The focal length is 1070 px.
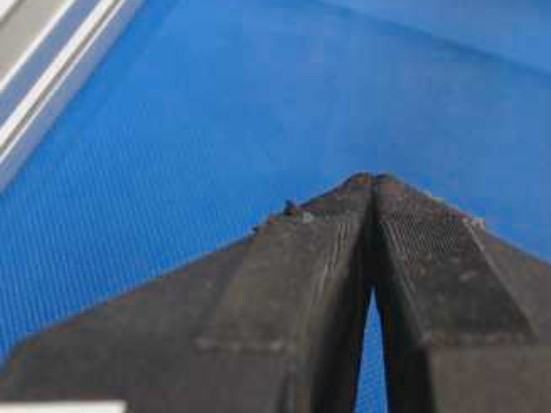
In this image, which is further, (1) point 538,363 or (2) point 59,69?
(2) point 59,69

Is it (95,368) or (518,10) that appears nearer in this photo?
(95,368)

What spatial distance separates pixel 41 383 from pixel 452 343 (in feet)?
0.095

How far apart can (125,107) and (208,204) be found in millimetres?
39

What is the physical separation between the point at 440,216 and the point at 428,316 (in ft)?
0.133

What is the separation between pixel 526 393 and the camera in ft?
0.229

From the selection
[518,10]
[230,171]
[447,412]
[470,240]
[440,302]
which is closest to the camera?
[447,412]

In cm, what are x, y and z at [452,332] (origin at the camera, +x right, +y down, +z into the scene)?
(1.3, 1.0, 8.1)

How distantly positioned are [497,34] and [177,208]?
106 mm

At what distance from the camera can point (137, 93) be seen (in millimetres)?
288

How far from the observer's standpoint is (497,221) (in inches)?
10.30

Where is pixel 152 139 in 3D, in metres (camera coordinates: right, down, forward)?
(-0.032, -0.017, 0.279)

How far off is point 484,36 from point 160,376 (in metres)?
0.243

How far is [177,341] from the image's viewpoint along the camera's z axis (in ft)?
0.260

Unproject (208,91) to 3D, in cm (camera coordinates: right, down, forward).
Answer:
(-1.8, -3.1, 28.8)

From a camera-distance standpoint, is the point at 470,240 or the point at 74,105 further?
the point at 74,105

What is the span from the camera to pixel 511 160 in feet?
0.896

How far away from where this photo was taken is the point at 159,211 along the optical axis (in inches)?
10.43

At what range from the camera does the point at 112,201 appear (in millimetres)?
267

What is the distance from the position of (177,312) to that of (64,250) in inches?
6.97

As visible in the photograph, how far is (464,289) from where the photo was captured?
0.093m

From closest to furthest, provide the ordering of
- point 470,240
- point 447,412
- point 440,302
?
1. point 447,412
2. point 440,302
3. point 470,240

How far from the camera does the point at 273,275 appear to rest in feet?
0.321
